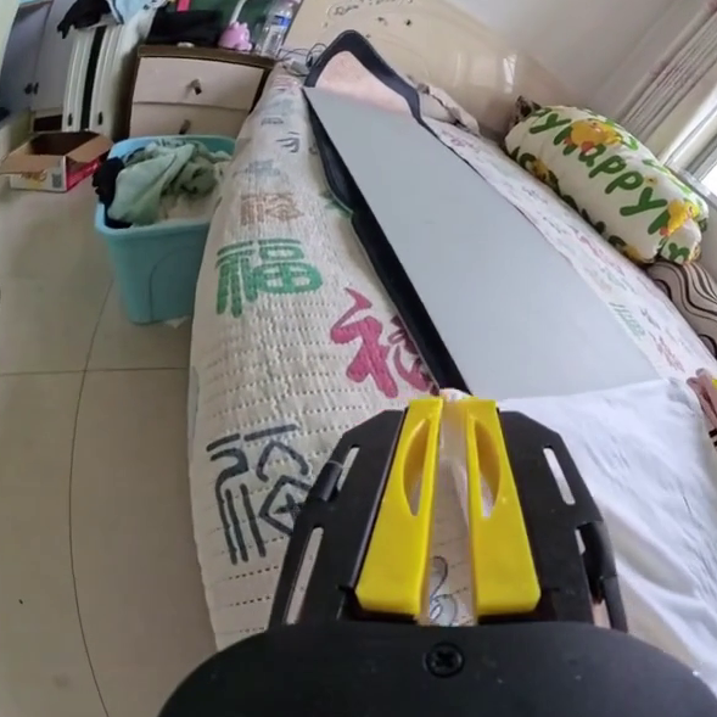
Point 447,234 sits 15.2 in from the camera.
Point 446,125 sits 46.9 in from the camera.
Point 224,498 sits 6.4 in from the camera.
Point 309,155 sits 18.5 in from the camera.
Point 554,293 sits 15.7 in from the camera.
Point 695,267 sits 36.2 in from the camera.
